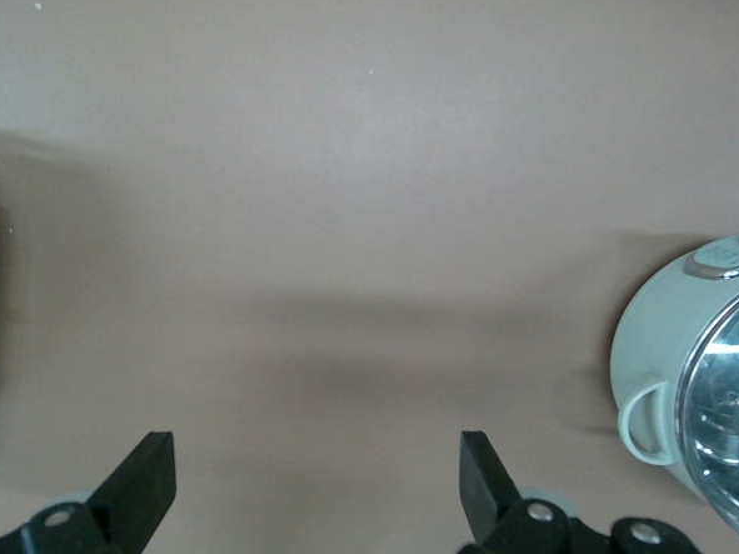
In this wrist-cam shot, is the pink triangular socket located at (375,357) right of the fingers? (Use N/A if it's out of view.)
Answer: N/A
